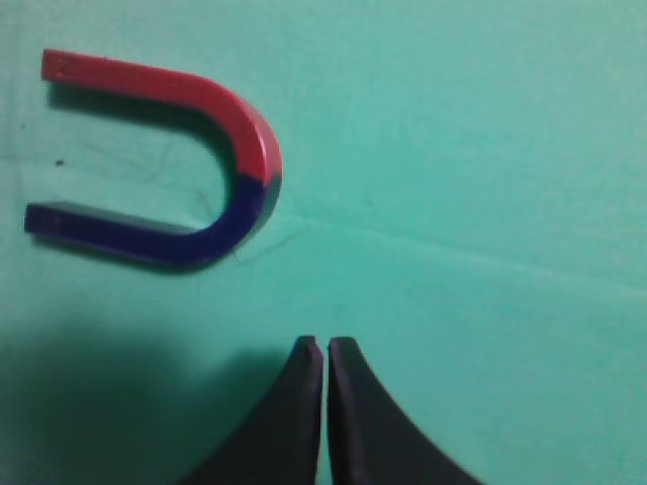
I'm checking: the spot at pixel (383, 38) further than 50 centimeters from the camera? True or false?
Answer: false
